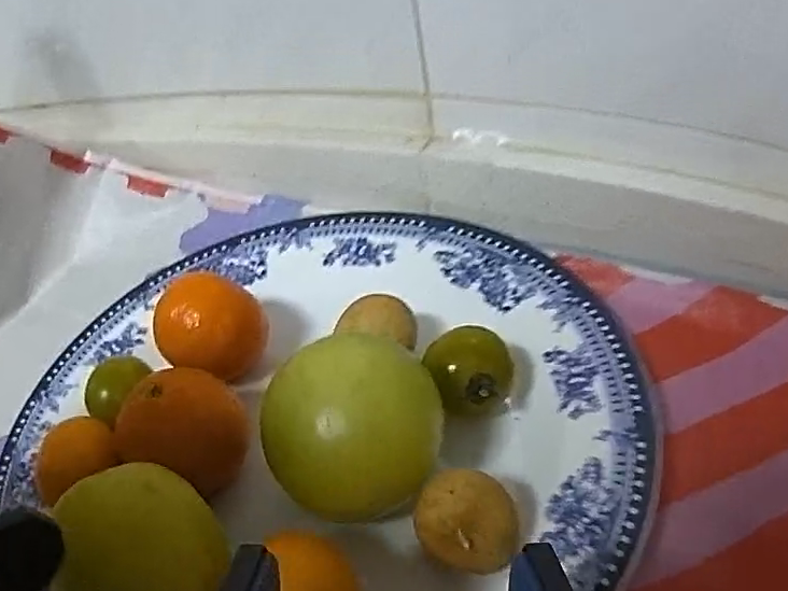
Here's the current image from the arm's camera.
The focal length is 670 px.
Left/right direction to push the brown fruit at pixel (467, 521) to the blue-and-white plate at pixel (610, 418): right.
Vertical direction of the brown fruit at pixel (467, 521) from the blue-and-white plate at pixel (610, 418) in the frame: down
